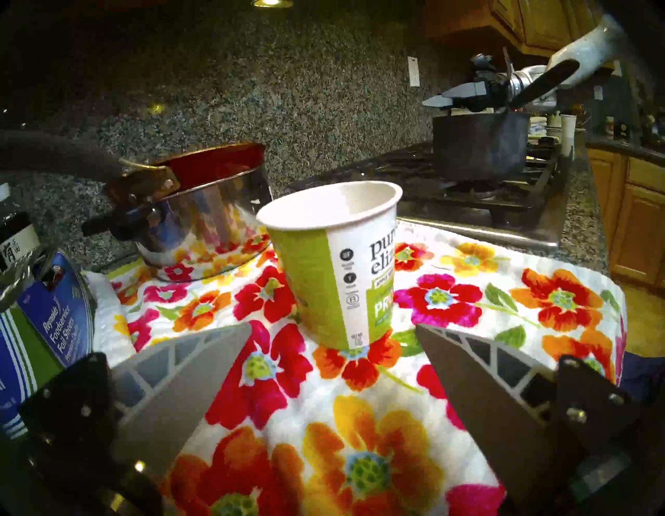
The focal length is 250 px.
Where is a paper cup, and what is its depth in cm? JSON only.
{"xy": [331, 233], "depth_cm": 11.6}
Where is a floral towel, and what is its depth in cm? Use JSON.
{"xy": [310, 429], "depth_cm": 11.9}
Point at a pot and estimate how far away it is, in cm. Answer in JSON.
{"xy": [199, 232], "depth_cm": 25.8}
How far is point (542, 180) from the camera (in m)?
0.324
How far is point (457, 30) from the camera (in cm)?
81.7
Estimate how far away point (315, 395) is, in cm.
13.7
